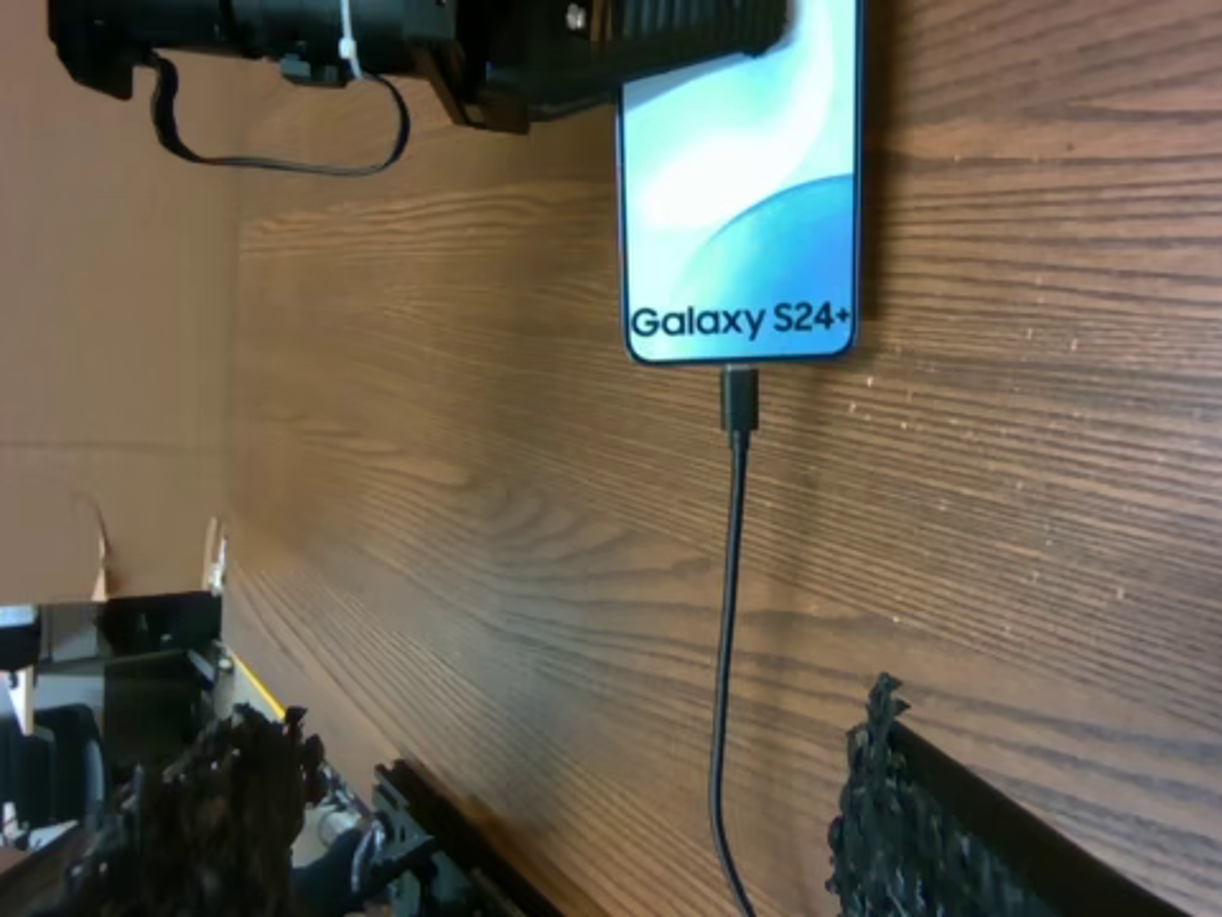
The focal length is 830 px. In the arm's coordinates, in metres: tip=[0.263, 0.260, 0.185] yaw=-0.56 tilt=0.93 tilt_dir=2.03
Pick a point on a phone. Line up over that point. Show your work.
Phone: pixel (737, 126)
Where the gripper would land: (1129, 588)
Offset right in the picture: about -0.088 m
Offset up in the picture: about 0.137 m
Picture right, in the arm's axes = (cos(yaw), sin(yaw)) = (cos(-0.56), sin(-0.56)) = (0.847, -0.531)
Picture up, in the arm's axes = (-sin(yaw), cos(yaw)) = (0.531, 0.847)
Move = offset right * picture right + offset up * picture up = -0.088 * (0.847, -0.531) + 0.137 * (0.531, 0.847) = (-0.002, 0.163) m
Target = tip + move = (0.263, 0.260) + (-0.002, 0.163) = (0.261, 0.423) m
Distance to move = sqrt((-0.002)^2 + 0.163^2) = 0.163 m
Lined up before the move (within 0.02 m)? 0.163 >= 0.02, so no
